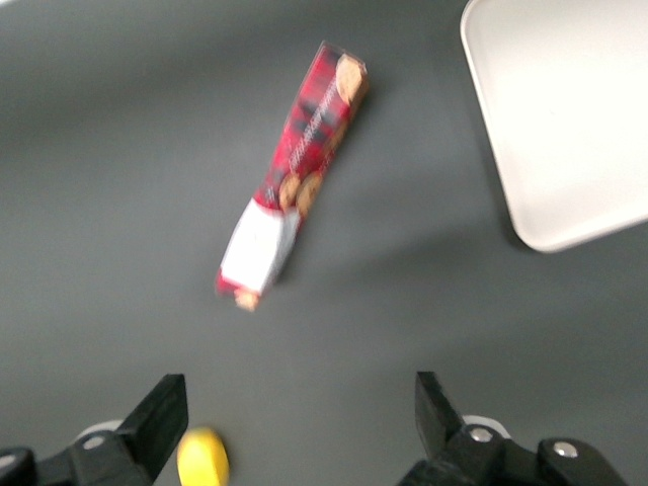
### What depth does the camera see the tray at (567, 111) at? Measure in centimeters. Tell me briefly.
Looking through the camera, the tray at (567, 111) is about 39.0 centimeters away.

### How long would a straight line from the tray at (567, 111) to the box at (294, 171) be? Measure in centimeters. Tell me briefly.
Straight-line distance, the tray at (567, 111) to the box at (294, 171): 28.0 centimeters.

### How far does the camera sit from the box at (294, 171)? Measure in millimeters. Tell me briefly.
The box at (294, 171) appears at a camera distance of 380 millimeters.

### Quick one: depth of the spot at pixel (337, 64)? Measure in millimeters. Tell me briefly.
In camera coordinates, the spot at pixel (337, 64) has a depth of 363 millimeters.

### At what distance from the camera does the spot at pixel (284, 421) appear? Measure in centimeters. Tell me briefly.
The estimated depth of the spot at pixel (284, 421) from the camera is 49.0 centimeters.

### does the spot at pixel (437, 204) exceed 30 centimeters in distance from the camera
yes

